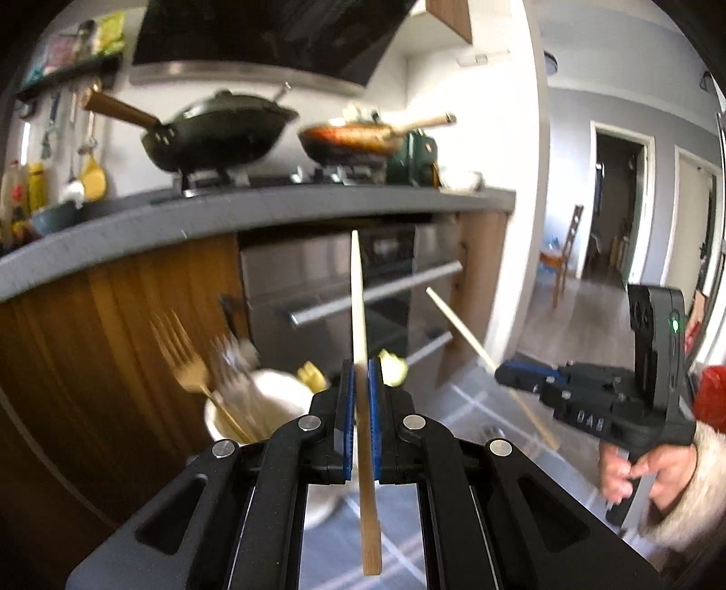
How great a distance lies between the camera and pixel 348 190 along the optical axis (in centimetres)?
41.6

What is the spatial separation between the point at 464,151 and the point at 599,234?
14.283 feet

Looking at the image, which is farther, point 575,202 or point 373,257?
point 575,202

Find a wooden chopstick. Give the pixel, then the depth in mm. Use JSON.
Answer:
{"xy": [359, 295], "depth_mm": 157}

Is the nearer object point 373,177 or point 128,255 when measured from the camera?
point 128,255

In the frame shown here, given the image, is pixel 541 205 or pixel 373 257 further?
pixel 541 205

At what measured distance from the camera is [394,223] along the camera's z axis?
586 mm

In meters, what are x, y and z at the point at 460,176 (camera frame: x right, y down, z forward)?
(0.367, -0.466, 0.939)

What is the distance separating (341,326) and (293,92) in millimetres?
884

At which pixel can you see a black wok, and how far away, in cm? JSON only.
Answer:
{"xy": [218, 132], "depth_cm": 39.6}

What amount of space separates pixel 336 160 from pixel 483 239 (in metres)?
0.543

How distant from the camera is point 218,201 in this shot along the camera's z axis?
288mm

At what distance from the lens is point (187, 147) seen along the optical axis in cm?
39.0

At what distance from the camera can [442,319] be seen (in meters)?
0.832

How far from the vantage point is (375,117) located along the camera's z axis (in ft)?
3.477

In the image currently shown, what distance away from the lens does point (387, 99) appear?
3.547 ft

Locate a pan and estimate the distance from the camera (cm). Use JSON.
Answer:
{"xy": [354, 136], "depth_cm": 63.0}

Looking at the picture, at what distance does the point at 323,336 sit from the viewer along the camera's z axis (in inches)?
20.52

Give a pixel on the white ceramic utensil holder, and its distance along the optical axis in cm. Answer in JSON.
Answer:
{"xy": [272, 390], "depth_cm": 21.5}

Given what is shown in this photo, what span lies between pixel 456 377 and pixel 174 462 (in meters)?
1.064

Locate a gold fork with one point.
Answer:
[186,359]

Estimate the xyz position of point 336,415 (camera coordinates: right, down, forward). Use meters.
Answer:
(-0.008, 0.036, 0.083)
